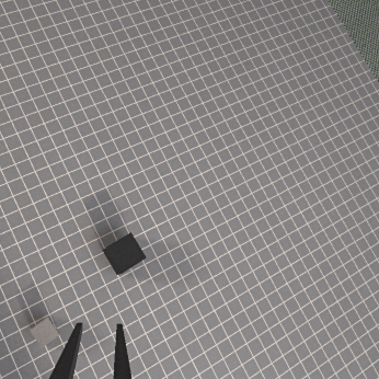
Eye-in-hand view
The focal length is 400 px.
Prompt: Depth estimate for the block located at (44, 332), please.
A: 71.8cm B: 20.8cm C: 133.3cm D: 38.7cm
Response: D

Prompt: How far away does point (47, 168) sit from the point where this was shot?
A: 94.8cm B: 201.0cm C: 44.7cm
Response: C

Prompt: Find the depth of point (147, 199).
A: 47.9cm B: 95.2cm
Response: A

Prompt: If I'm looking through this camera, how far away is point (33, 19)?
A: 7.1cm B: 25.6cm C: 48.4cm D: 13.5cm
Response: C

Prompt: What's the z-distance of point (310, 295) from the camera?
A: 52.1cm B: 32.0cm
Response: A

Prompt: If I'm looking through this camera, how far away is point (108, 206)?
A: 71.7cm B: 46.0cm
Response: B

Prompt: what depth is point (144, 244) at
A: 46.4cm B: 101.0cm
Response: A

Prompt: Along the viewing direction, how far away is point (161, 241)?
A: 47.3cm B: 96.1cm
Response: A

